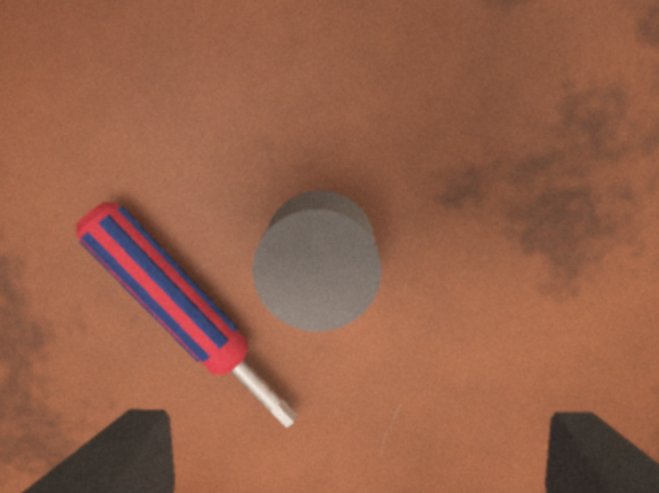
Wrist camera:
Input: Find how much deeper the point at (611,222) is than the cylinder at pixel (317,262) in this image.
Output: About 3.0 cm.
Input: depth of the screwdriver at pixel (174,299)
Output: About 19.7 cm.
Input: Camera distance of the point at (370,260)?
Output: About 17.5 cm.
Input: Could you check which is nearer to the camera, the point at (460,240) or the point at (360,260)?
Output: The point at (360,260).
Input: From the viewpoint of this shot, is the point at (437,402) under 50 cm away? Yes or no?
Output: Yes.
Input: Need depth of the point at (611,209) from the camera.
Output: About 20.4 cm.
